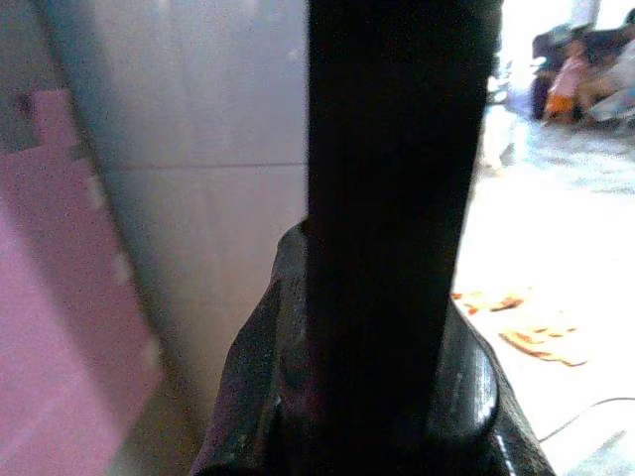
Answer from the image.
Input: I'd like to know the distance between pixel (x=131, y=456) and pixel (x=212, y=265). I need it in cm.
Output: 27.8 cm
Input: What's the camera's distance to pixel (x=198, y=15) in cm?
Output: 47.3 cm
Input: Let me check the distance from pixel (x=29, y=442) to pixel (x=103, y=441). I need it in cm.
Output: 10.7 cm
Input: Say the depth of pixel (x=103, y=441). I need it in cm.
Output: 47.5 cm
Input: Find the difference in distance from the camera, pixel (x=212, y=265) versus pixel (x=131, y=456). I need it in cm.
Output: 11.3 cm
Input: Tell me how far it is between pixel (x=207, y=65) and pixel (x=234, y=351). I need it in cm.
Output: 50.3 cm
